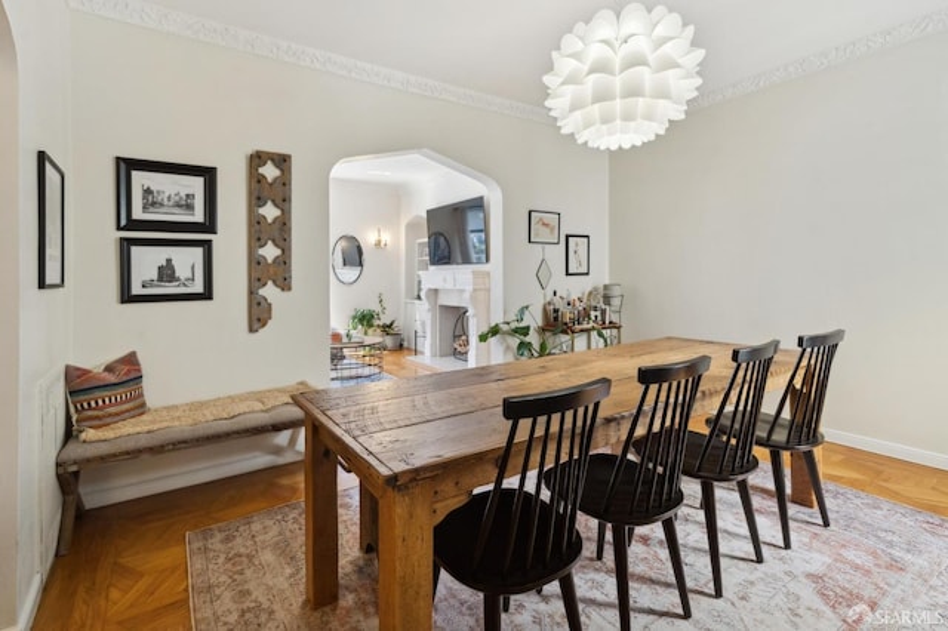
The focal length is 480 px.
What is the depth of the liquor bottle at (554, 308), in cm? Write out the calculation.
Edges: (553, 289), (558, 323)
Real size ~ 32.7 cm
Apparent size = sqrt((558 - 553)**2 + (323 - 289)**2) = 34 px
Depth = focal length * real size / apparent size = 480 * 32.7 / 34 = 461.6 cm
